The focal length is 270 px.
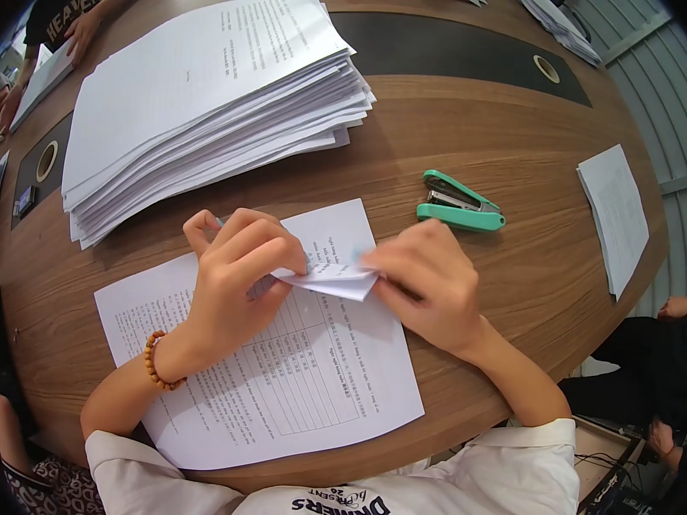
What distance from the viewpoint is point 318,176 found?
0.756 feet

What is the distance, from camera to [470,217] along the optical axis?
0.22 m

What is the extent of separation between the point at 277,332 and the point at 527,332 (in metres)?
0.27

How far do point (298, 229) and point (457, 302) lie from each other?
13.4 centimetres

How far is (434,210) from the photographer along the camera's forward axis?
0.719 ft

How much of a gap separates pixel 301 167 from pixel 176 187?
0.11 m

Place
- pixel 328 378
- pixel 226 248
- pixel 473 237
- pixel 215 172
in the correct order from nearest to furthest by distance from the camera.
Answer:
pixel 226 248
pixel 215 172
pixel 328 378
pixel 473 237

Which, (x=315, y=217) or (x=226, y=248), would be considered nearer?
(x=226, y=248)

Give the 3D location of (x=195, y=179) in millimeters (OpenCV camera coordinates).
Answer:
(-122, -64, 188)

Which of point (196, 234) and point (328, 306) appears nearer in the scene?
point (196, 234)

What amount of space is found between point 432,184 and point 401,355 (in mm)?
161

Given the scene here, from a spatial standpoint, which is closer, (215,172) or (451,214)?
(215,172)

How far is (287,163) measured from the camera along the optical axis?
0.23m

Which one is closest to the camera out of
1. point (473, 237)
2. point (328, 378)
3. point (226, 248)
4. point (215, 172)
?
point (226, 248)

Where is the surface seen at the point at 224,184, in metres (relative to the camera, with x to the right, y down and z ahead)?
(-0.108, -0.067, 0.218)

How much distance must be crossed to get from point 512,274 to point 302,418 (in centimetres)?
25.8

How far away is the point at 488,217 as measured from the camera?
22.6 centimetres

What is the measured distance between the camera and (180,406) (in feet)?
0.63

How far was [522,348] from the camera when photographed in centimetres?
24.3

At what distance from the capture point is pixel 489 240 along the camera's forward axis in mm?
246

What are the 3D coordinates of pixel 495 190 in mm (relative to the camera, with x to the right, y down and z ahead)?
(168, -74, 252)

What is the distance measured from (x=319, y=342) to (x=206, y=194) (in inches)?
6.57

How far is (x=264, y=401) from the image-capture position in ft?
0.67
